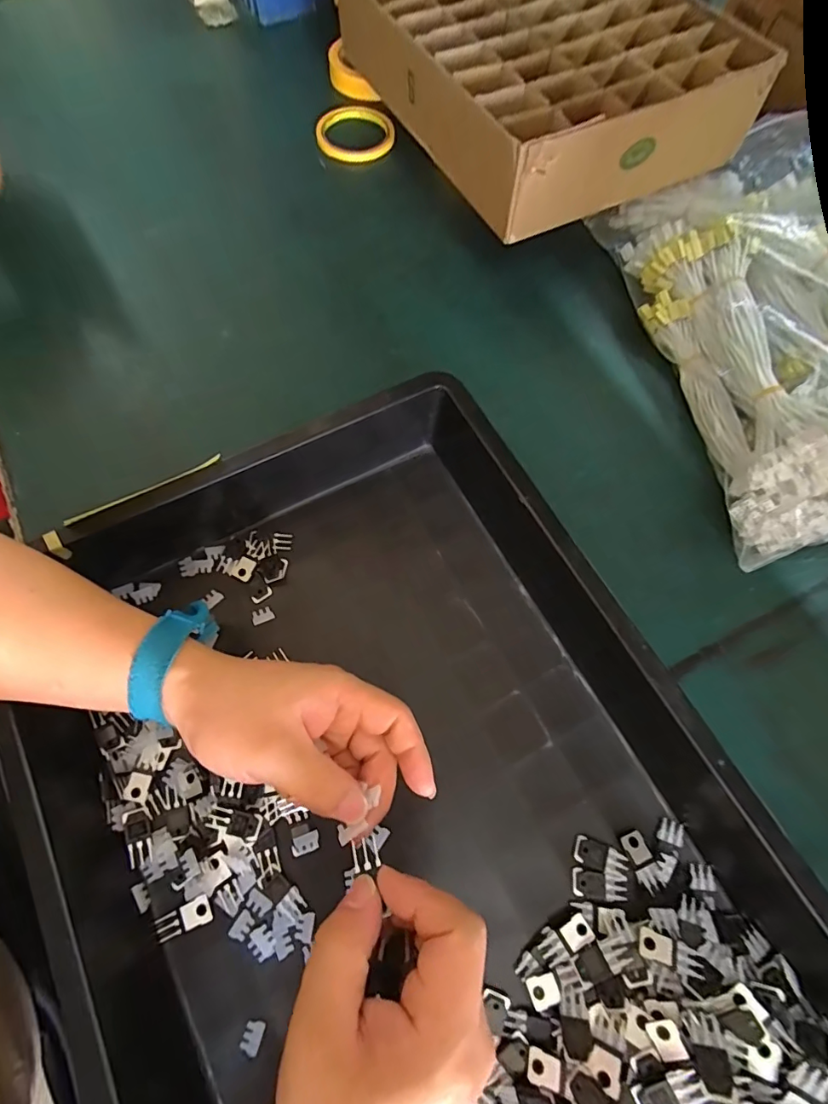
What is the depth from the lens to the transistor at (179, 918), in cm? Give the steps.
Edges: (156, 934), (211, 905)
Actual size across the view ≈ 3.9 cm
Size in pixels = √((211 - 156)² + (934 - 905)²) = 62 px
Focal length ≈ 480 px
Distance from the camera = focal length · actual size / size in pixels = 480 · 3.9 / 62 = 30.2 cm
